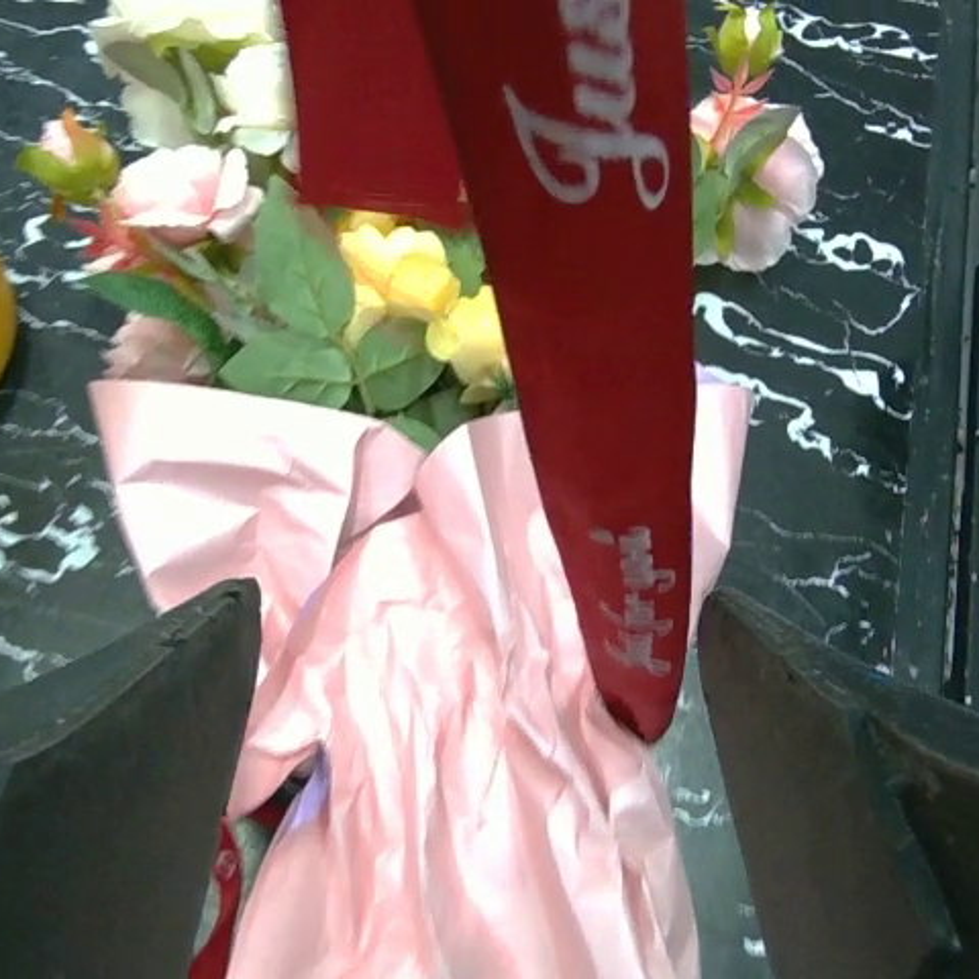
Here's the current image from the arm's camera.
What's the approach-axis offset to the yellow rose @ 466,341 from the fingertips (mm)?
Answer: Around 157 mm forward.
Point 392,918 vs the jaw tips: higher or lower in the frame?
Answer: Point 392,918 is lower in the frame.
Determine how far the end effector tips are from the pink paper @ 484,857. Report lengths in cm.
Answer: Around 13 cm to the pink paper @ 484,857.
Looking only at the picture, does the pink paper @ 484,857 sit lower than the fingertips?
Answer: Yes.
